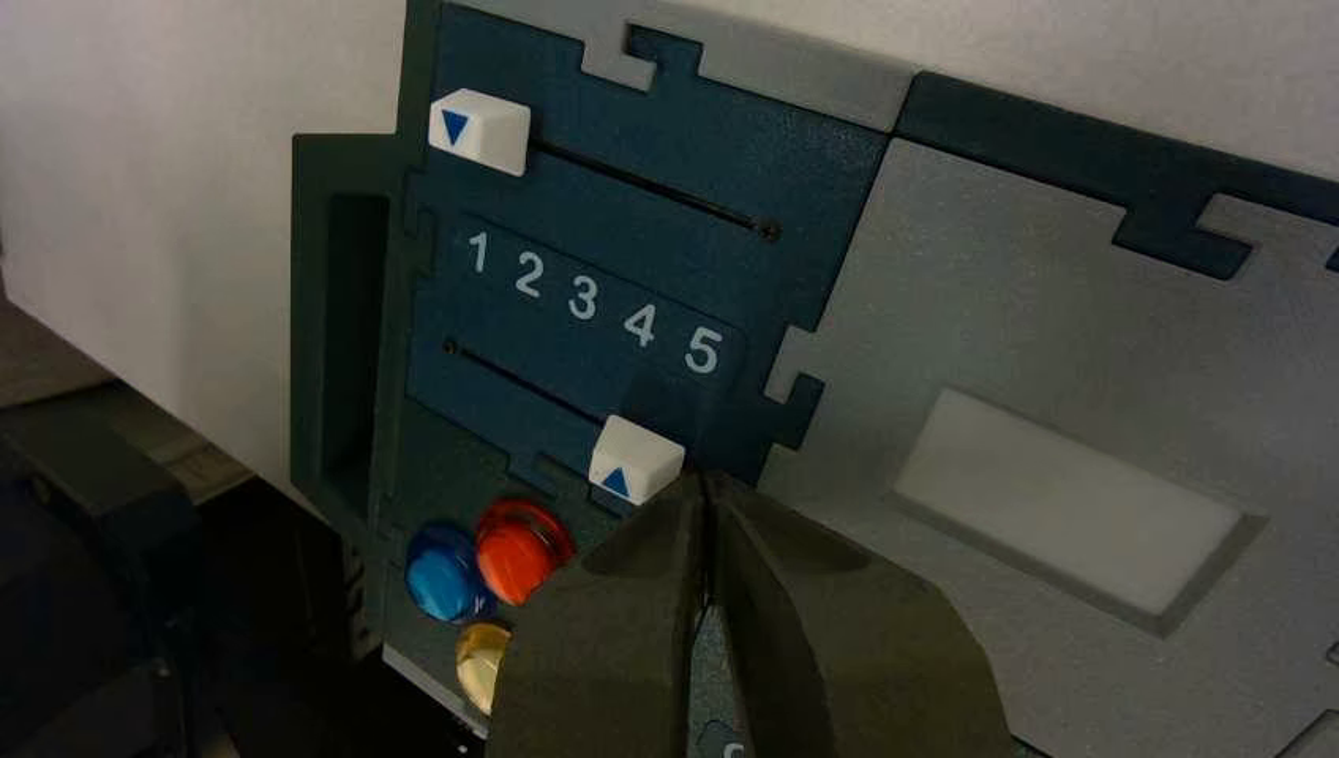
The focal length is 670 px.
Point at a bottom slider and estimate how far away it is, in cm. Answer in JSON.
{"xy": [638, 460], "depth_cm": 13.9}
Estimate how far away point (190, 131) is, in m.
0.33
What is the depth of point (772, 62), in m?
0.12
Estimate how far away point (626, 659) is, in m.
0.07
